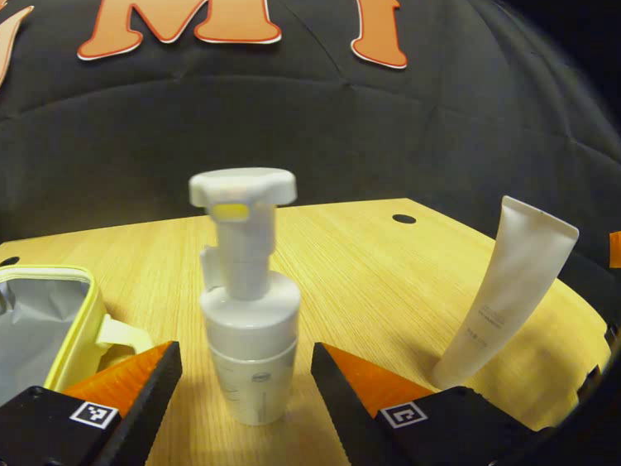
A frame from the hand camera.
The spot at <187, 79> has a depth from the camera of 34.3 cm.
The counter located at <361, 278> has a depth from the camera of 35.4 cm.
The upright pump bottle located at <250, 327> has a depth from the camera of 9.4 cm.
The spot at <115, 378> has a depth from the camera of 7.3 cm.
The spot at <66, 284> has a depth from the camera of 19.2 cm.
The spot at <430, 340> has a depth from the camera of 24.8 cm.
